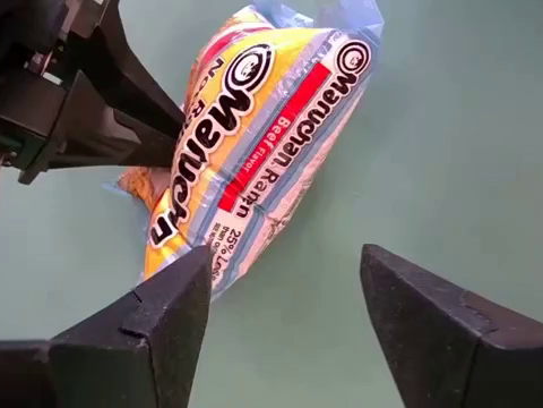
Seen from the camera, the spot at (355, 226) lies at a depth of 17 cm.
A string stretched from the spot at (238, 172) to the spot at (432, 372) would measure 9 cm.
In this image, the depth of the spot at (157, 334) is roughly 6 cm.
Taking depth into account, the spot at (355, 226) and the spot at (157, 334) are 12 cm apart.
Looking through the camera, the spot at (92, 127) is about 15 cm away.
The distance from the camera to the spot at (238, 172) is 14 cm.
From where the picture was taken, the spot at (303, 360) is about 17 cm away.
In the real scene, the spot at (92, 127) and the spot at (303, 360) are separated by 14 cm, point to point.
